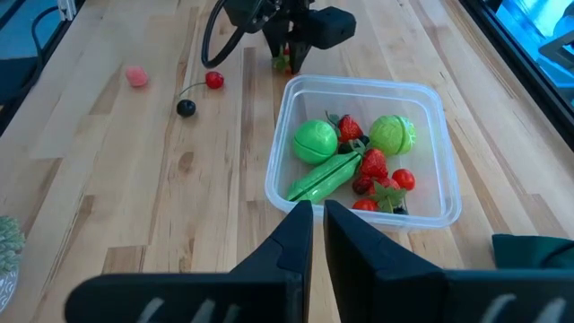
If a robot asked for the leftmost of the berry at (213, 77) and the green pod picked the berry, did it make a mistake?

No

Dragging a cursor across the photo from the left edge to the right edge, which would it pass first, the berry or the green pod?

The berry

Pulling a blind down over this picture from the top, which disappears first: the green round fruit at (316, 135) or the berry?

The berry

